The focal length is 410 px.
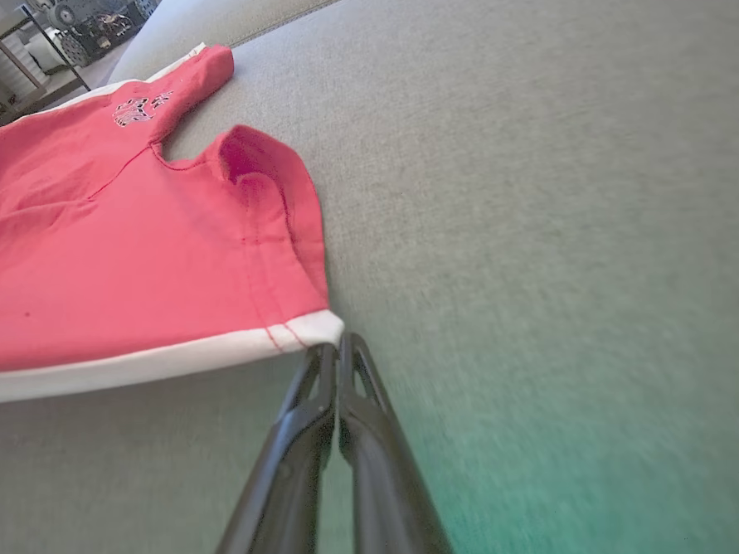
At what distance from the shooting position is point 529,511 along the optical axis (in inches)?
4.10

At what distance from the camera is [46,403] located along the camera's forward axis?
16.5cm

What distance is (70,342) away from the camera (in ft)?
0.483

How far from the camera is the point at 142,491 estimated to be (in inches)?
5.24

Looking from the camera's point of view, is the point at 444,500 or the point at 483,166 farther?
the point at 483,166

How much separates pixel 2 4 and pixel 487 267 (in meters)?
4.399

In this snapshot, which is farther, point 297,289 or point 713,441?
point 297,289

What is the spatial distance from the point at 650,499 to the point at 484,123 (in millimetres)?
145

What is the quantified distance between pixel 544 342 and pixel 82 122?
1.172 ft

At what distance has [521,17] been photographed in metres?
0.227

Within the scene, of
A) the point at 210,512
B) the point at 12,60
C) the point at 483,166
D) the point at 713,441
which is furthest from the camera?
the point at 12,60

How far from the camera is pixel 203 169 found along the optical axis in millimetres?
211

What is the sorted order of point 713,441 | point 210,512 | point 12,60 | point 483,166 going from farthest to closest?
point 12,60, point 483,166, point 210,512, point 713,441

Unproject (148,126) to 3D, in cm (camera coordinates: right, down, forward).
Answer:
(-14.7, -10.0, 26.7)

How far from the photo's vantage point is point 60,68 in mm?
2913

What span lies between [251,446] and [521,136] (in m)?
0.155

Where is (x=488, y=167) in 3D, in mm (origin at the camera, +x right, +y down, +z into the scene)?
(46, -42, 166)

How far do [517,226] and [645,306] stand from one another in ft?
0.150

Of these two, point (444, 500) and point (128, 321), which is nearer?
point (444, 500)

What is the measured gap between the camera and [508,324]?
130mm

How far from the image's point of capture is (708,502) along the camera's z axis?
96mm

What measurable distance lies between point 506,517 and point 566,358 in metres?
0.047

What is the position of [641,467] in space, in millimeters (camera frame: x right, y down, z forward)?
(68, 48, 103)
